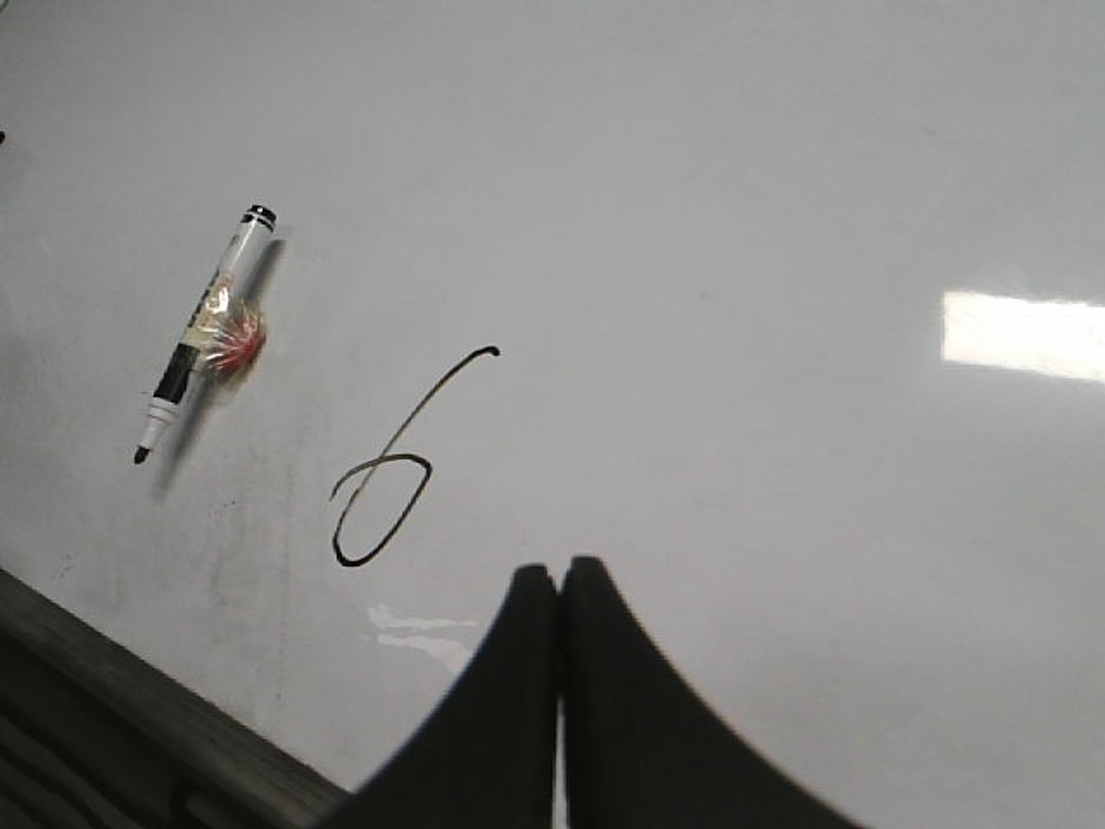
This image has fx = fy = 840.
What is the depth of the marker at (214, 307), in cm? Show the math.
Actual size ≈ 14.2 cm
Endpoints: (135, 462), (266, 207)
Size in pixels = √((266 − 135)² + (462 − 207)²) = 287 px
Depth = focal length × actual size ÷ size in pixels = 840 × 14.2 ÷ 287 = 41.6 cm
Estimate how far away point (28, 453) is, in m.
0.49
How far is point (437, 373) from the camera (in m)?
0.36
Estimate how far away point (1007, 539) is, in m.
0.23
